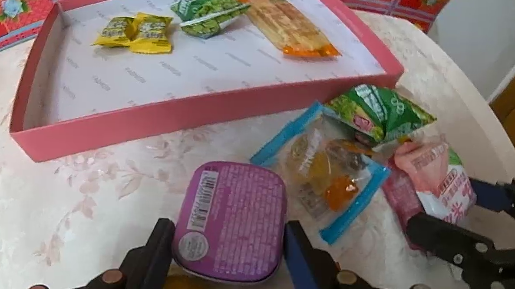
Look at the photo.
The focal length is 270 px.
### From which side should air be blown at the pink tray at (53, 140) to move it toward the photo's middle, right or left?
left

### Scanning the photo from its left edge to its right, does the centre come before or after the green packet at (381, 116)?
before

